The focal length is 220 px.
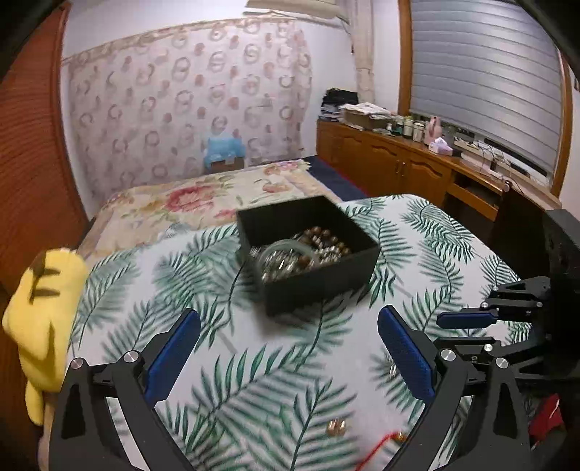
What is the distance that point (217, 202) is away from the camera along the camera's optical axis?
1012 mm

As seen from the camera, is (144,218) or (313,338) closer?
(313,338)

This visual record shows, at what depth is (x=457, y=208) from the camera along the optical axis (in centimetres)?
119.8

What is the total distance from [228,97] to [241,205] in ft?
4.36

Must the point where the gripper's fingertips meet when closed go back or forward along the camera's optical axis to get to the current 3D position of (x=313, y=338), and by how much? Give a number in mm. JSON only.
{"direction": "forward", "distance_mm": 66}

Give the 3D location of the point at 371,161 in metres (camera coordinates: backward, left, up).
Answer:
(-1.576, -0.634, 0.670)

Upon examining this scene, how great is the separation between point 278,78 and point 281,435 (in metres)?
2.27

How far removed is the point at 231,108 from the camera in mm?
1681

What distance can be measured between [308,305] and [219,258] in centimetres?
13.4

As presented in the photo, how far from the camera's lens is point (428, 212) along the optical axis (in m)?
0.39

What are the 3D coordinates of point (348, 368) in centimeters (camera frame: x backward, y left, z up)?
(-17.1, -5.2, -10.8)

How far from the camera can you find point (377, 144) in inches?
57.47

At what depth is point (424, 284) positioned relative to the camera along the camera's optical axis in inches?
9.67

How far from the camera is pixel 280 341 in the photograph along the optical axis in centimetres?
19.5

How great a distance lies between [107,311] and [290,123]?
7.114 ft

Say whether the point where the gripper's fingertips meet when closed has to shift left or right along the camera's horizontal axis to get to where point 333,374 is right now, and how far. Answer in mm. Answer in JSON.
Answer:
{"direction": "right", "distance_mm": 38}

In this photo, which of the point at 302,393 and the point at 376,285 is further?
the point at 376,285

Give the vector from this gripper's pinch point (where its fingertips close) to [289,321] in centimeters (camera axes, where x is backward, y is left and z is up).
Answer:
(-8.2, 0.1, -4.0)

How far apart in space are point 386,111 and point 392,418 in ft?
6.46

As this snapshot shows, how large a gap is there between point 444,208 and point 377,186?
0.59 meters

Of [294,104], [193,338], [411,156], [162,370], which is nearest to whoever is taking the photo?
[162,370]

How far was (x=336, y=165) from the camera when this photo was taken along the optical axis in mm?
1995

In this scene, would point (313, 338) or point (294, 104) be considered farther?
point (294, 104)

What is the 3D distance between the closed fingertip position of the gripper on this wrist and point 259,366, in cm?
8.6

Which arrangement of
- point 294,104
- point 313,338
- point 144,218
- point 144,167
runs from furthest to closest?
point 294,104, point 144,167, point 144,218, point 313,338

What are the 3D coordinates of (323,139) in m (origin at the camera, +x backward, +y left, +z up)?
(-2.064, -0.336, 1.084)

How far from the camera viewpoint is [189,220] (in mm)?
882
